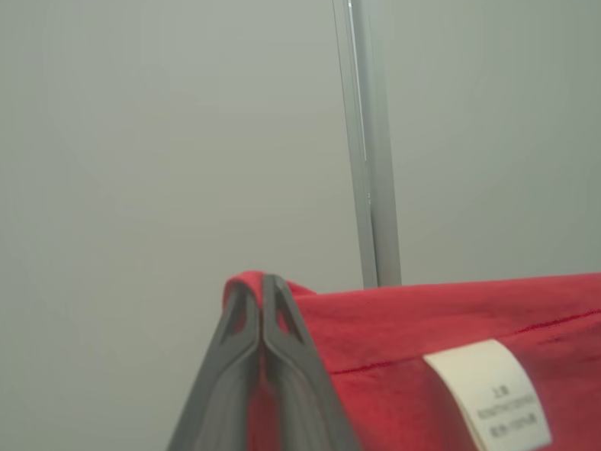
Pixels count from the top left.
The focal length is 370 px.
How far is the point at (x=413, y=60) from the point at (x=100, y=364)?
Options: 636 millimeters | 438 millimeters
636 millimeters
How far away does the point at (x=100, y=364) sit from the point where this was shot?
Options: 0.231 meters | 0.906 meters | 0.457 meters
0.457 meters
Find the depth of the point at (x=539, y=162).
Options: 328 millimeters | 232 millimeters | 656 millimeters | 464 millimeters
656 millimeters
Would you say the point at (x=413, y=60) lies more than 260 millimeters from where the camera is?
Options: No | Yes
Yes
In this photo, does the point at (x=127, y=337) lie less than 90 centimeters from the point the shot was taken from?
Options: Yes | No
Yes
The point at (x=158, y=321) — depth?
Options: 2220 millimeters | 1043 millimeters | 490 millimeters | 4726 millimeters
490 millimeters
